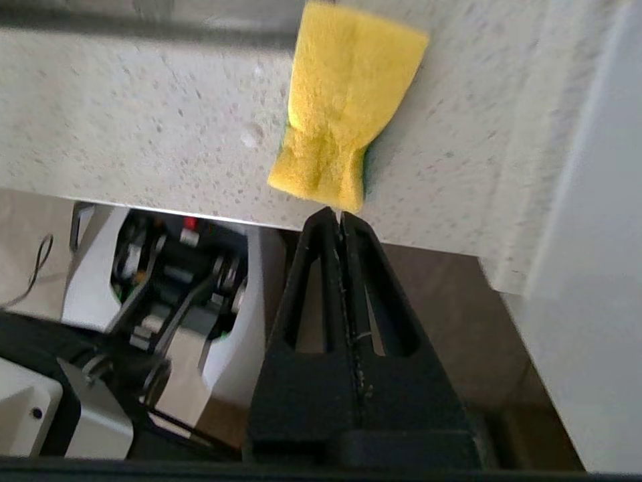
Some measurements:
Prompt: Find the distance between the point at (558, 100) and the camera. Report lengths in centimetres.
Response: About 20.9 centimetres from the camera.

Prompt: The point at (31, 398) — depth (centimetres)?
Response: About 39.1 centimetres from the camera.

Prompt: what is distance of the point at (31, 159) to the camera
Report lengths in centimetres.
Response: It's 28.4 centimetres away.

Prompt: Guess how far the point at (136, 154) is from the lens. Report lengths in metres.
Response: 0.275 metres from the camera.

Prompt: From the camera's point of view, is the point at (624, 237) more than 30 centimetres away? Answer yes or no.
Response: no

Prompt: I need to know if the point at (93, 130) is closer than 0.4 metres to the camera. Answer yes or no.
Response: yes

